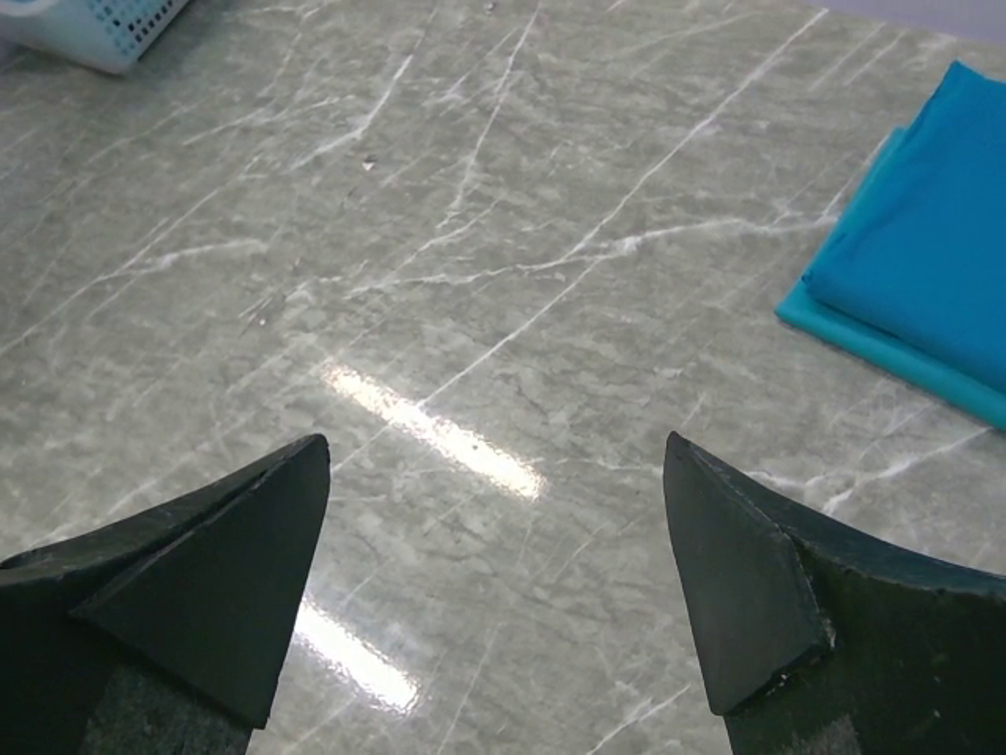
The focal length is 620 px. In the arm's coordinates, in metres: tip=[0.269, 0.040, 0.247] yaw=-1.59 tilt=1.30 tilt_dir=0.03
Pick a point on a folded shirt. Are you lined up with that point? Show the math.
Folded shirt: at (926, 268)
Going straight down, the gripper lands at: (581, 569)
Gap right in the image ≈ 0.211 m
Gap up in the image ≈ 0.157 m
Image right, in the arm's axes = (cos(yaw), sin(yaw)) = (cos(-1.59), sin(-1.59)) = (-0.019, -1.000)
Image up, in the arm's axes = (-sin(yaw), cos(yaw)) = (1.000, -0.019)
Move = gap right * image right + gap up * image up = 0.211 * (-0.019, -1.000) + 0.157 * (1.000, -0.019) = (0.153, -0.214) m
Target = tip + move = (0.269, 0.040) + (0.153, -0.214) = (0.422, -0.174) m
Length of the move = sqrt(0.153^2 + (-0.214)^2) = 0.263 m
Lined up (within 0.02 m)? 0.263 >= 0.02, so no
